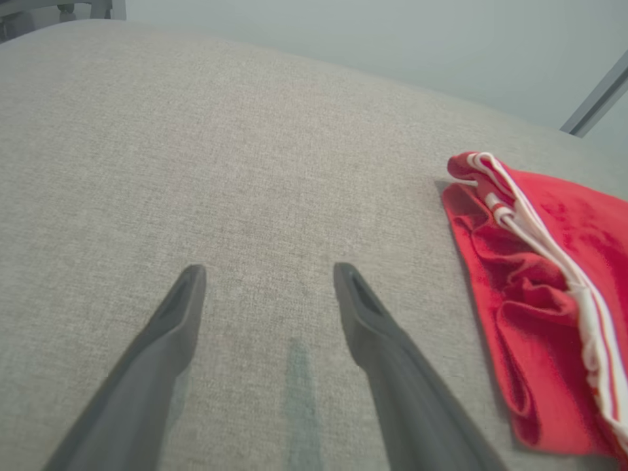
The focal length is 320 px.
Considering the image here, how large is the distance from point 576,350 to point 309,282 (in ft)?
0.427

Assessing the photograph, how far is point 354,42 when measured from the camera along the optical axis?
59.6 cm

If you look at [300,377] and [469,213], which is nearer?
[300,377]

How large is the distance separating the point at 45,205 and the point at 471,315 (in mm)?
217

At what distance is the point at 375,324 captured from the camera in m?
0.081

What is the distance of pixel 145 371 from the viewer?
0.065 meters

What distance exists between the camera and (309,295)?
152mm

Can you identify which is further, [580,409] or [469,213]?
[469,213]

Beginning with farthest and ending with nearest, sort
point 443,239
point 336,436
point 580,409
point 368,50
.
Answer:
point 368,50 → point 443,239 → point 580,409 → point 336,436

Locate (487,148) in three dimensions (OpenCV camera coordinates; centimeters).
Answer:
(14.9, -7.6, 29.4)

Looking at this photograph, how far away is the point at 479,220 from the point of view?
20.5cm

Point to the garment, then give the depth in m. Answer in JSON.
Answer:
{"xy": [570, 295], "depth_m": 0.156}

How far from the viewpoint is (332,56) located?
0.610 m

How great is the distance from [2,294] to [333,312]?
139 mm

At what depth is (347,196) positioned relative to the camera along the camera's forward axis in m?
0.199

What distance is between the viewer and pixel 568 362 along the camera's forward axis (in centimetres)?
16.2

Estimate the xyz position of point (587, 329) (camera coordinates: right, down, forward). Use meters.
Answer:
(0.119, 0.041, 0.151)

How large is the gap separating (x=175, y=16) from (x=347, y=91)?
1.492 ft
